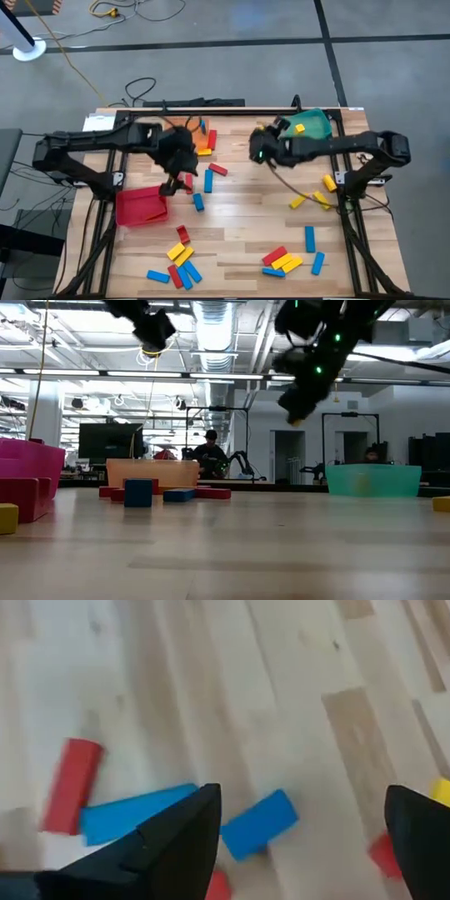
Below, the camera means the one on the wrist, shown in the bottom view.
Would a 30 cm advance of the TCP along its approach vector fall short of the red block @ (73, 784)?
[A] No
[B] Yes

A

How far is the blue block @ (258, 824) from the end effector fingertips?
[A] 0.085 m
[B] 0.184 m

B

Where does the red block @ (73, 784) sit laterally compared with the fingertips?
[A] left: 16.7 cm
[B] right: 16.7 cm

A

